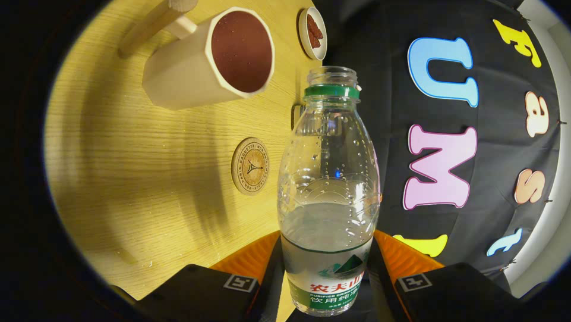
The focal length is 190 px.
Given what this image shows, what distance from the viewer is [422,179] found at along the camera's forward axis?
0.56m

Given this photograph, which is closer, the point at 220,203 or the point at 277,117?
the point at 220,203

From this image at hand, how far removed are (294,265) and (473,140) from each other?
2.496ft

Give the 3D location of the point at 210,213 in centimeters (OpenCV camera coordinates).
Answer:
(-9.7, 7.5, 22.7)

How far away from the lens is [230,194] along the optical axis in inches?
10.26

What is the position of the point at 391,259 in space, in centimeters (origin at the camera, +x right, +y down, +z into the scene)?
(5.7, 6.7, 8.7)

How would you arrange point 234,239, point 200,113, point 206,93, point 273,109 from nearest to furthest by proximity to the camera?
1. point 206,93
2. point 200,113
3. point 234,239
4. point 273,109

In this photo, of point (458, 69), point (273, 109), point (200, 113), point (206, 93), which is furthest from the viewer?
point (458, 69)

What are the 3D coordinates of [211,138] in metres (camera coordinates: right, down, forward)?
(-0.096, -0.031, 0.239)

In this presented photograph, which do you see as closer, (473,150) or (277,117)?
(277,117)

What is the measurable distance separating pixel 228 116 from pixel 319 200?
0.714 ft

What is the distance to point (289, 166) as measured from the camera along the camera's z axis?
0.10 metres

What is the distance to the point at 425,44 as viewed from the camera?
462 millimetres

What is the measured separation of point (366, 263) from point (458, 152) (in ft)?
2.24

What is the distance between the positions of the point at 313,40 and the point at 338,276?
2.129 ft

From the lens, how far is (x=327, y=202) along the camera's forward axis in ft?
0.31

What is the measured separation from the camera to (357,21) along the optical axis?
1.857 feet

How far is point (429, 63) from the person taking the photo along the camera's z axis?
1.561 feet

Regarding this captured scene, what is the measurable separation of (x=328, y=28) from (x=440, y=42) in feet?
1.56

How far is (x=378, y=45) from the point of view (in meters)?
0.55

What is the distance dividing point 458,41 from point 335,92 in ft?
2.81

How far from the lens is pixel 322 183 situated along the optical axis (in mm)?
94

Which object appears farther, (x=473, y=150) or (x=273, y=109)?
(x=473, y=150)
